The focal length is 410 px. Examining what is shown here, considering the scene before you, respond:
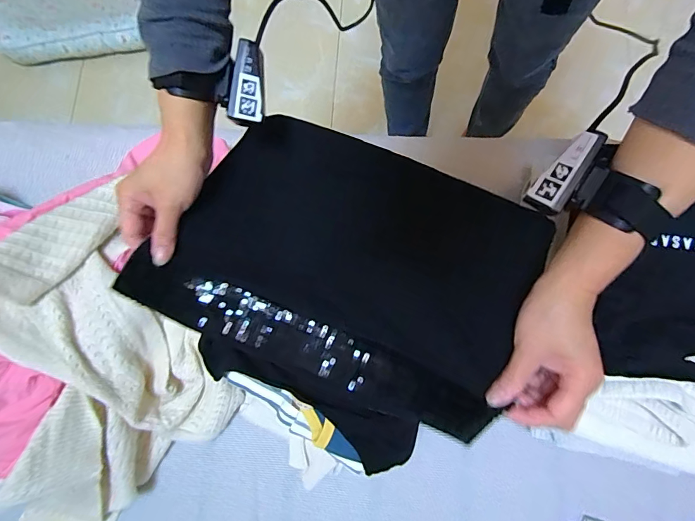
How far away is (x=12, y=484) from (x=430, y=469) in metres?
0.473

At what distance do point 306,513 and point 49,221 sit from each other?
0.497 meters

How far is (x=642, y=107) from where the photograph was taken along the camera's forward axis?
11.94 inches

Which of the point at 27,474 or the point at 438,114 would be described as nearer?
the point at 27,474

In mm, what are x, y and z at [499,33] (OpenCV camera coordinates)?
(250, -374, 669)

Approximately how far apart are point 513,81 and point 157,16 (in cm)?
61.7

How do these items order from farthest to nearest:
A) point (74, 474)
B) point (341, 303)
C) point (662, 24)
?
point (662, 24), point (74, 474), point (341, 303)

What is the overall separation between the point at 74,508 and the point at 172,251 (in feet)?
1.126

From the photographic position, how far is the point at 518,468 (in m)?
0.512

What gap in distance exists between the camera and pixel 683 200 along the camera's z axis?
0.926ft

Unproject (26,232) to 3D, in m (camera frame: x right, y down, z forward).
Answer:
(-0.380, -0.033, 0.482)

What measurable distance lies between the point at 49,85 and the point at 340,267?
1.398 m

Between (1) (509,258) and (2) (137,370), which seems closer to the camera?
(1) (509,258)

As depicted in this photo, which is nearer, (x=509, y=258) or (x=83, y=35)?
(x=509, y=258)

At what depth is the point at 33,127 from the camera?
29.14 inches

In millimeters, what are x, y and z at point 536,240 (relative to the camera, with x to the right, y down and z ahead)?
(197, -21, 424)

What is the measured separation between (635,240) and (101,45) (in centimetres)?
148.1

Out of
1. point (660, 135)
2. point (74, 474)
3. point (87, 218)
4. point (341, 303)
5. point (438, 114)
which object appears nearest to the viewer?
point (660, 135)

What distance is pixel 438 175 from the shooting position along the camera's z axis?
0.462 meters

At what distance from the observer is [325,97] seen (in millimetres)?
1194

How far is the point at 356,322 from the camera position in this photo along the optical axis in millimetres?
395

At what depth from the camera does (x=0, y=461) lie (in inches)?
17.11

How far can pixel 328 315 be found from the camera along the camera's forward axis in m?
0.391
